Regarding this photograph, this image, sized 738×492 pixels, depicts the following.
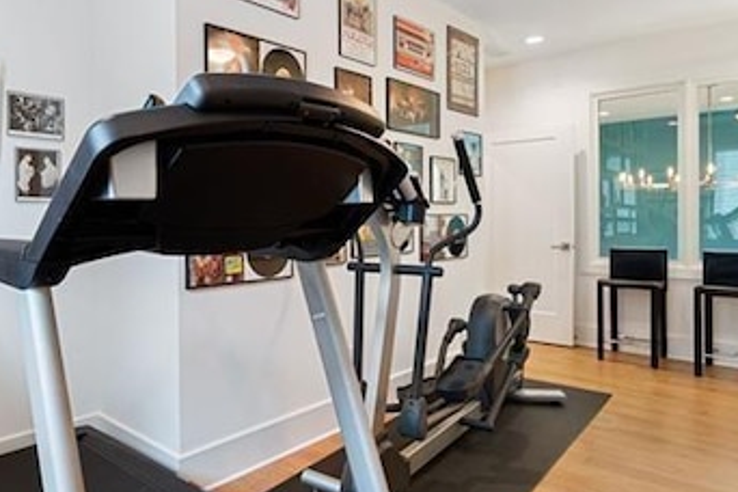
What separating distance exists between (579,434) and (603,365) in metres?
1.66

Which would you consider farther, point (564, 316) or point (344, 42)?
point (564, 316)

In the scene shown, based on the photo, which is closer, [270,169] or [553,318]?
[270,169]

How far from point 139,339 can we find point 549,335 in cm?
411

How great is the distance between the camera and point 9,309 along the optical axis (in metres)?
2.39

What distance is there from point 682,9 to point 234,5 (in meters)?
3.75

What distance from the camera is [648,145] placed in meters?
5.32

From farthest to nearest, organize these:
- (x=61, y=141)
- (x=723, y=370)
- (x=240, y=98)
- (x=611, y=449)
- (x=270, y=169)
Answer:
(x=723, y=370) → (x=611, y=449) → (x=61, y=141) → (x=270, y=169) → (x=240, y=98)

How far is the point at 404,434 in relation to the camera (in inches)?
104

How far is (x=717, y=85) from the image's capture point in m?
4.99

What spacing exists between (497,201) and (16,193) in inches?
179

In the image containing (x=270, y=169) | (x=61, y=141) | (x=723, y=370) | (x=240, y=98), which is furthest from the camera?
(x=723, y=370)

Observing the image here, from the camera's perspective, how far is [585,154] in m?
5.49

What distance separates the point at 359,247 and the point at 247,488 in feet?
4.06

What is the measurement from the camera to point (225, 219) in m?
0.93

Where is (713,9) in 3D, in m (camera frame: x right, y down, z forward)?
(2.64, -1.88, 4.58)

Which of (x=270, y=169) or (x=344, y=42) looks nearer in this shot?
(x=270, y=169)

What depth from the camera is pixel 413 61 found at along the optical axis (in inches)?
151

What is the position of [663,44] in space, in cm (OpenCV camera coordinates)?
(254, -181, 511)

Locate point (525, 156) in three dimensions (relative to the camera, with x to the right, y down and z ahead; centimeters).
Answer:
(150, -92, 565)

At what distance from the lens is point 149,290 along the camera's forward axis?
98.0 inches

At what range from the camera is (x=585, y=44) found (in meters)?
5.35

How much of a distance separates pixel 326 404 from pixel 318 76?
1895mm
